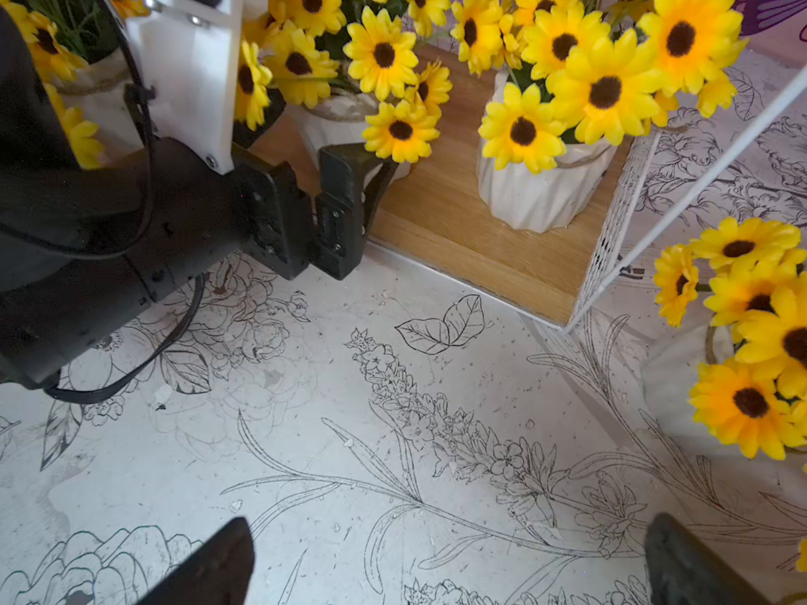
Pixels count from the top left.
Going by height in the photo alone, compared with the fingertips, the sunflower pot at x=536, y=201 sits higher.
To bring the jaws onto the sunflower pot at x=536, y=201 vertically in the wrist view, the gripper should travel 30 millimetres up.
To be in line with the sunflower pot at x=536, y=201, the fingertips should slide 56 millimetres to the right.
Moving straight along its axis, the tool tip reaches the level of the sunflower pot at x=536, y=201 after 213 millimetres.
